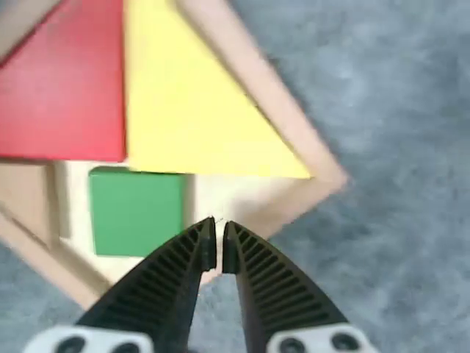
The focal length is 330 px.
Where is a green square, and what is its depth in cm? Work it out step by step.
Position in the image: (136, 206)
Endpoints: (91, 210), (182, 213)
Apparent size = √((182 − 91)² + (213 − 210)²) = 91 px
Real size ≈ 3.5 cm
Distance from the camera = focal length × real size ÷ apparent size = 330 × 3.5 ÷ 91 = 12.7 cm
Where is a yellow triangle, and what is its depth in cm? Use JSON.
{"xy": [194, 123], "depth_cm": 11.9}
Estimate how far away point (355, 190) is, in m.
0.14
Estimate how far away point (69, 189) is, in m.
0.13
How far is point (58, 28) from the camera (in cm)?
10.7
